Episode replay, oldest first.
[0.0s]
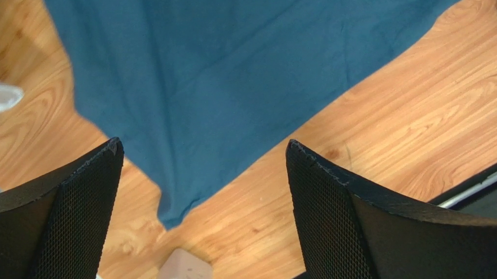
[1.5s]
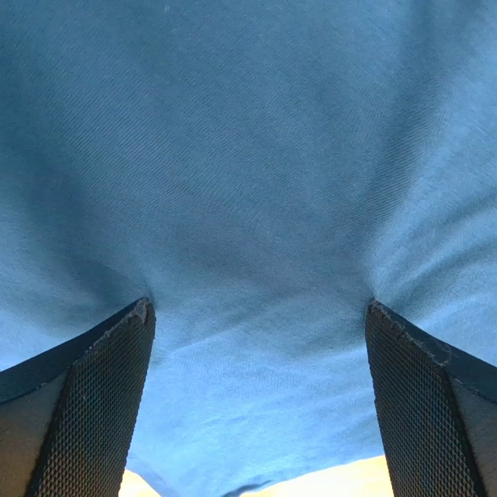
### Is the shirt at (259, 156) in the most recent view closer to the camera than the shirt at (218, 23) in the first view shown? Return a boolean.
True

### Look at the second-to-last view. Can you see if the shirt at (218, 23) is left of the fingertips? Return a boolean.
False

